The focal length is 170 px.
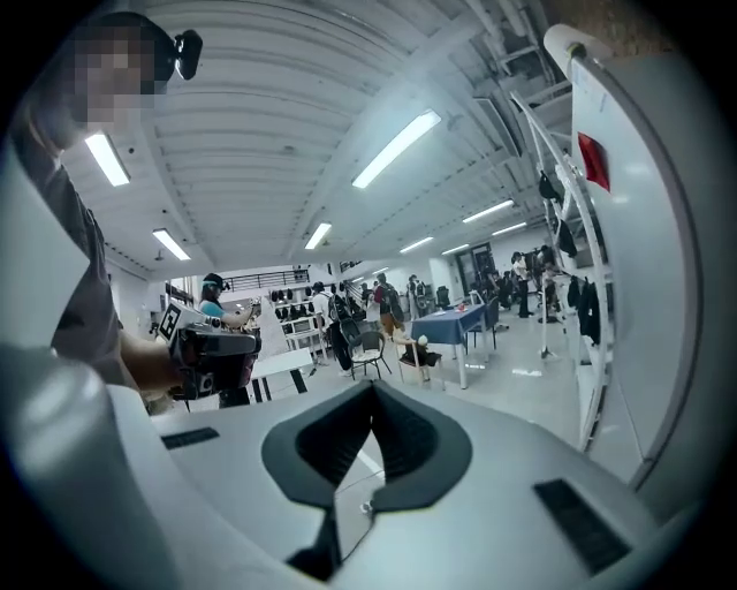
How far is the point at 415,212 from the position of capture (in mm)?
3697

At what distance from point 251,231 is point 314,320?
7.283ft

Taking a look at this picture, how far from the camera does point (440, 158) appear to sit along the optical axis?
6.795 ft

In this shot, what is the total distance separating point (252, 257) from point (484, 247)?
6.06 metres

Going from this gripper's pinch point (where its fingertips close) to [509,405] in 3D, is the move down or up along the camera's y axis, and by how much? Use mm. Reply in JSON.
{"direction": "down", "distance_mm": 905}

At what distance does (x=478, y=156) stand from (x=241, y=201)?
3.63 metres

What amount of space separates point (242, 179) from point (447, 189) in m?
3.19

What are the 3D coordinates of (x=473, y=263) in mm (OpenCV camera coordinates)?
(2562, -798, 4020)

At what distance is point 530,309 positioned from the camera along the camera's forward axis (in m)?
3.50

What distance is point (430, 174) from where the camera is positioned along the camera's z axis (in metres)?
2.45

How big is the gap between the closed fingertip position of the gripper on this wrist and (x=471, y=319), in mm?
1999

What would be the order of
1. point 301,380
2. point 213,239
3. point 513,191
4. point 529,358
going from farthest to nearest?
point 513,191, point 213,239, point 529,358, point 301,380

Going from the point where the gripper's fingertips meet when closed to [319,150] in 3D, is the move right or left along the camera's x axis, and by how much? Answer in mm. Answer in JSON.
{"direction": "left", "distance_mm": 600}

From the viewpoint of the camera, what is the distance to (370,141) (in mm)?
1635

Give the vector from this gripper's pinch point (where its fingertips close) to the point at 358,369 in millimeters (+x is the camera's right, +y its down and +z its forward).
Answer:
(-219, 1193, 2685)

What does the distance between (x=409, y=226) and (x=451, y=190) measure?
163.7 centimetres

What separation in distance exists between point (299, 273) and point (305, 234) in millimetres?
1380

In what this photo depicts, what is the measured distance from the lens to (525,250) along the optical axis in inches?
146.01

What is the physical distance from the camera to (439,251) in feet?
13.80

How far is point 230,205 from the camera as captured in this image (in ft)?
6.70

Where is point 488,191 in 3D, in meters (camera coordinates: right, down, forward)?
(2.538, -2.246, 3.072)

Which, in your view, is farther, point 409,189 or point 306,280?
point 306,280

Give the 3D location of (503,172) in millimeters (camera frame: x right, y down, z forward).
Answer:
(2408, -2247, 2358)

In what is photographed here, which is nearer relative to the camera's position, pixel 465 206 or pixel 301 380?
pixel 301 380

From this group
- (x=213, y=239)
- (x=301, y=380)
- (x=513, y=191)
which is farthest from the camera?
(x=513, y=191)

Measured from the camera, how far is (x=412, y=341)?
1.63 m

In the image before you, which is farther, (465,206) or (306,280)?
(306,280)
